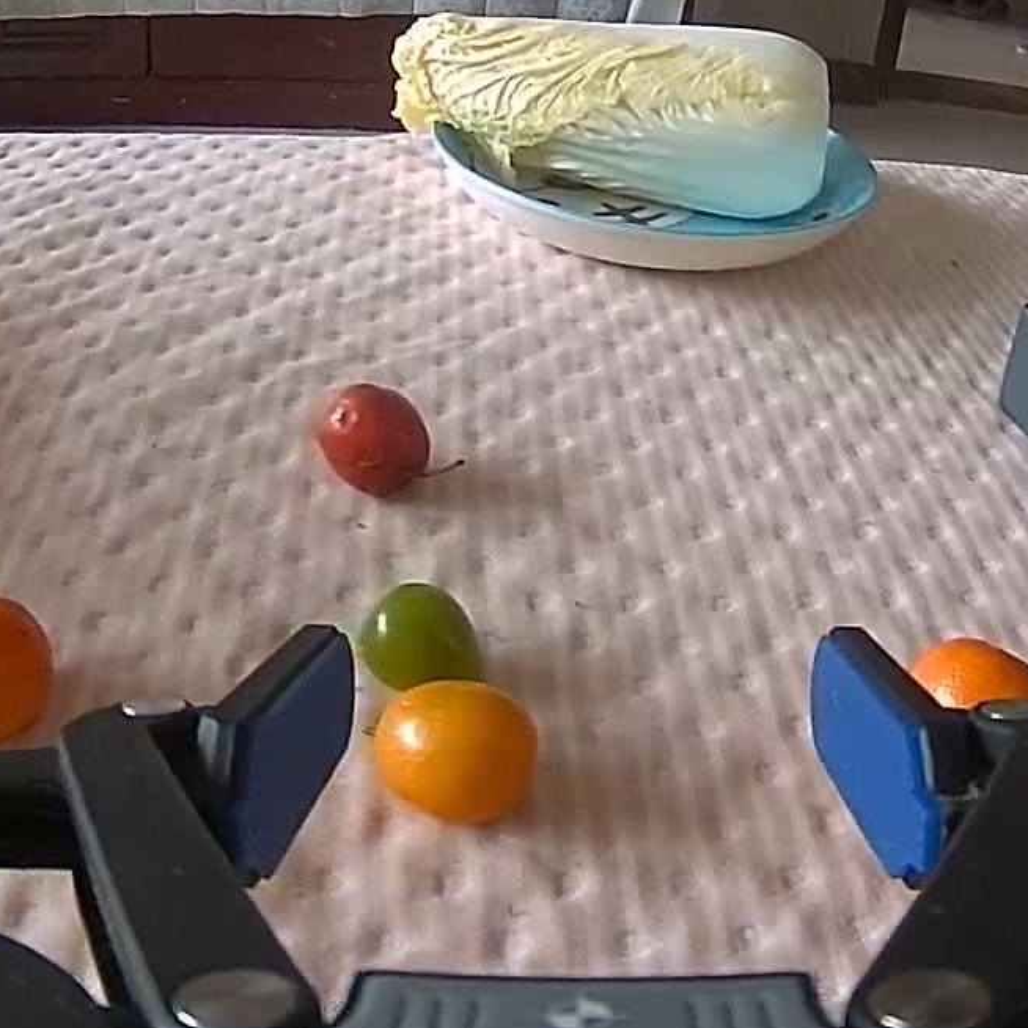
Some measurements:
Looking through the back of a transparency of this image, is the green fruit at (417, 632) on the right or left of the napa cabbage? Right.
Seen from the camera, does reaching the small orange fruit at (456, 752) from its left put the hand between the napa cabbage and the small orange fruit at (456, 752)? No.
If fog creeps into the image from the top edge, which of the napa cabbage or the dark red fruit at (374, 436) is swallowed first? The napa cabbage.
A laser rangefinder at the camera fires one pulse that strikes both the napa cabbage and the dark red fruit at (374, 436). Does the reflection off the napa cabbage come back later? Yes.
